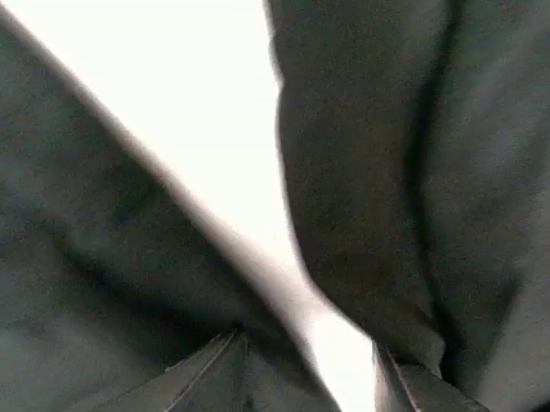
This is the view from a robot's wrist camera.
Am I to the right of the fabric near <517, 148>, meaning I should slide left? nope
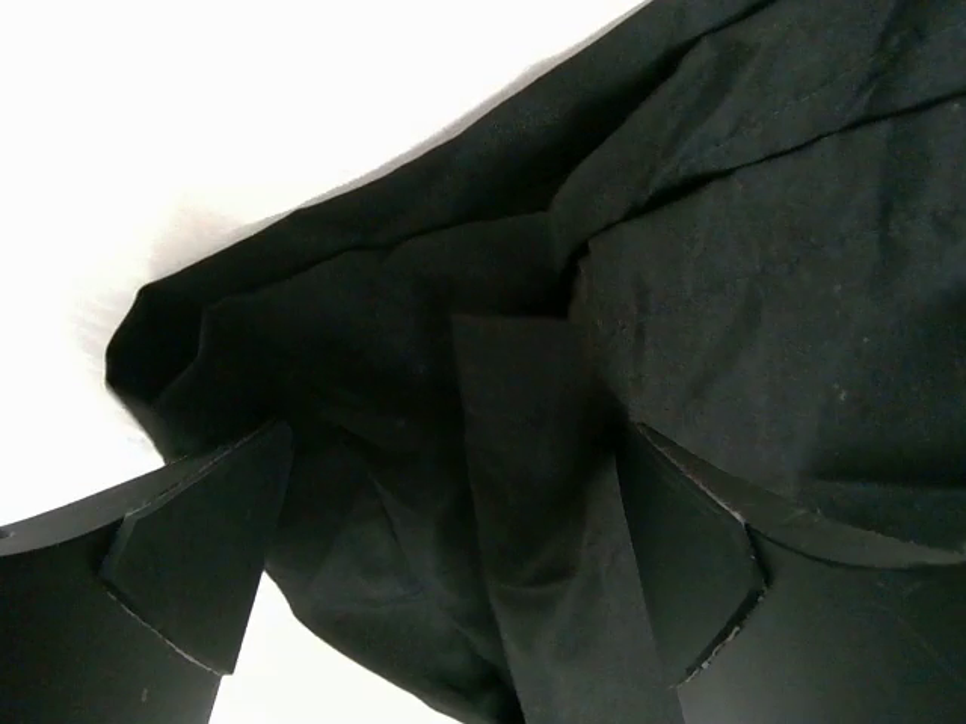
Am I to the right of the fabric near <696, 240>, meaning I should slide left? nope
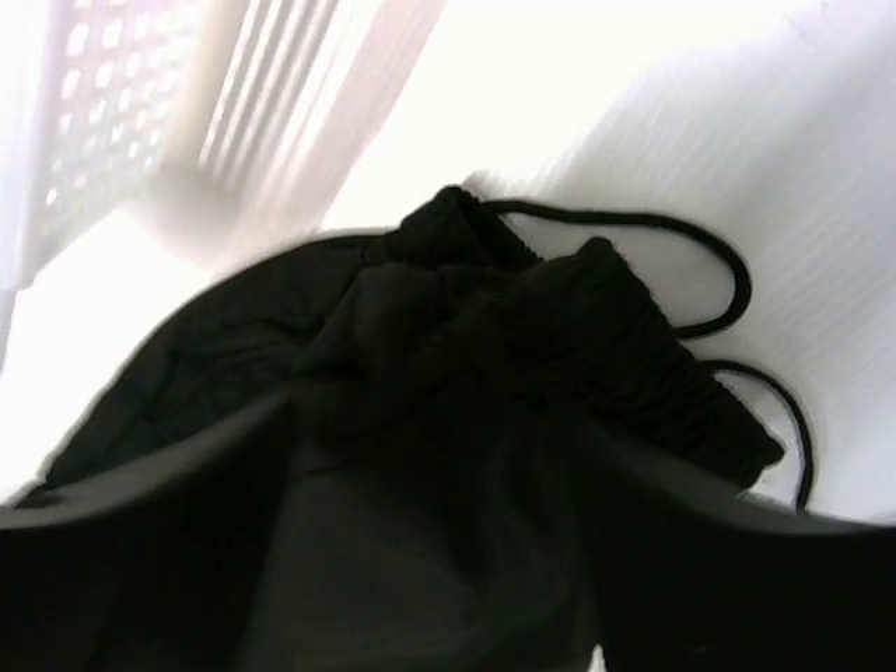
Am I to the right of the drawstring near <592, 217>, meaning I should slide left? nope
